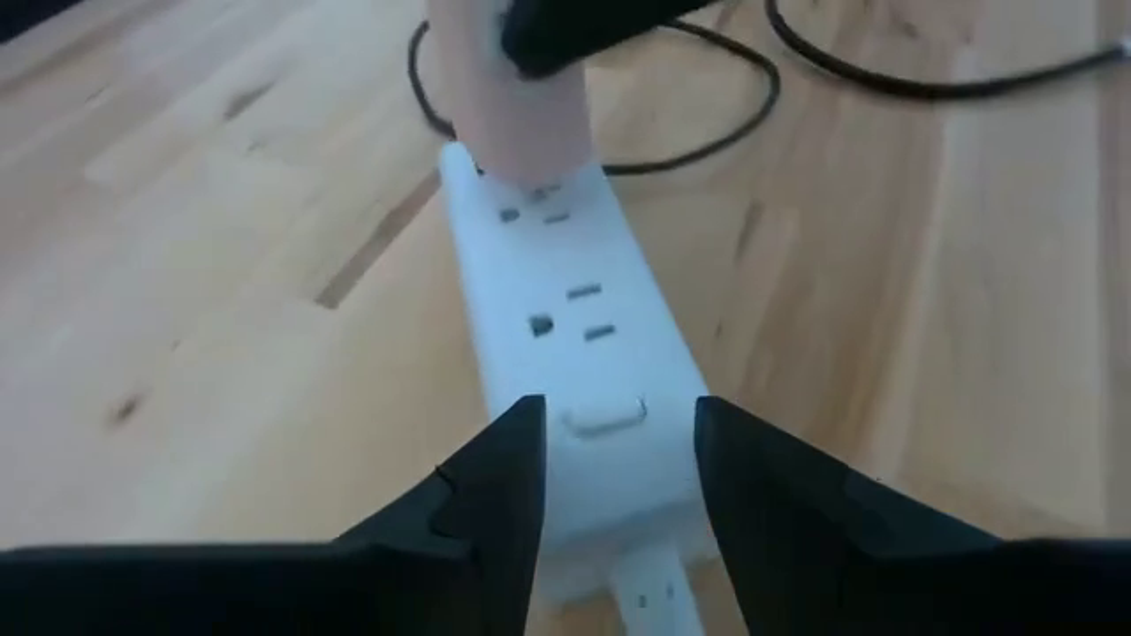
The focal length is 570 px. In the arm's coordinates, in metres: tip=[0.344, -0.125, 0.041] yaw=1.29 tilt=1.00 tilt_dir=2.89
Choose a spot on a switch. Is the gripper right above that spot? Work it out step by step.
Switch: at (603, 419)
Spot straight below the gripper: (622, 430)
Error right in the image: about -0.004 m
Error up in the image: about 0.002 m
Image right, in the arm's axes = (cos(yaw), sin(yaw)) = (cos(1.29), sin(1.29)) = (0.277, 0.961)
Image up, in the arm's axes = (-sin(yaw), cos(yaw)) = (-0.961, 0.277)
Move = error right * image right + error up * image up = -0.004 * (0.277, 0.961) + 0.002 * (-0.961, 0.277) = (-0.003, -0.003) m
Target = tip + move = (0.344, -0.125) + (-0.003, -0.003) = (0.341, -0.128) m
Distance to move = sqrt((-0.003)^2 + (-0.003)^2) = 0.004 m
Lined up (within 0.02 m)? 0.004 < 0.02, so yes
